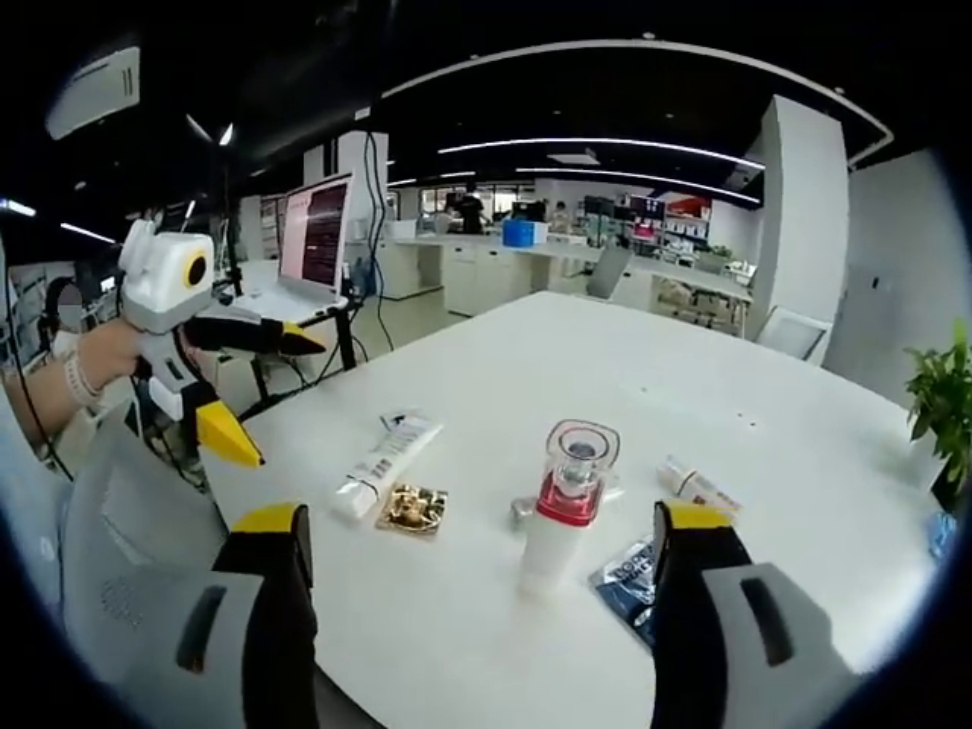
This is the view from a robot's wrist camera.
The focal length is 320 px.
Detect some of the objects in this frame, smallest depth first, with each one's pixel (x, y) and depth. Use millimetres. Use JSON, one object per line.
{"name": "white bottle with red cap", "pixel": [582, 454], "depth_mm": 154}
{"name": "dark blue packet", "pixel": [624, 583], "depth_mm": 211}
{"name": "white tube", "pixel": [684, 482], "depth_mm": 292}
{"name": "gold square packet", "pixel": [410, 509], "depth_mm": 299}
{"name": "white tube", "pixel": [372, 476], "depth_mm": 307}
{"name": "laptop", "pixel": [307, 283], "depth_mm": 578}
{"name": "gray office chair", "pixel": [612, 261], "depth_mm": 1914}
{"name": "blue box", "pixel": [515, 233], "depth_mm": 2662}
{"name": "gray office chair", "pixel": [706, 261], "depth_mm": 3179}

